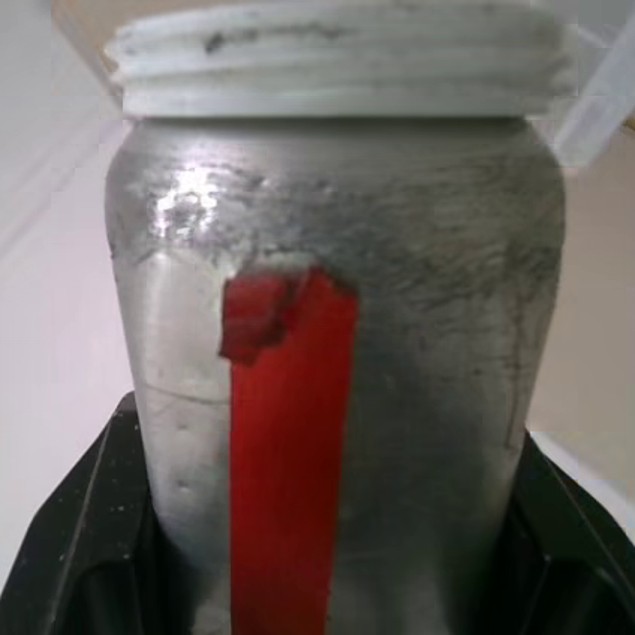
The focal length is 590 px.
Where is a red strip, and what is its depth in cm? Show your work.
Pixel: (288, 322)
Endpoints: (231, 484), (337, 490)
Apparent span = √((337 - 231)² + (490 - 484)²) = 106 px
Actual span ≈ 1.0 cm
Distance from the camera = focal length × actual span / apparent span = 590 × 1.0 / 106 = 5.6 cm
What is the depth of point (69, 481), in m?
0.070
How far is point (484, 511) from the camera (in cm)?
6.2
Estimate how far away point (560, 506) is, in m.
0.066
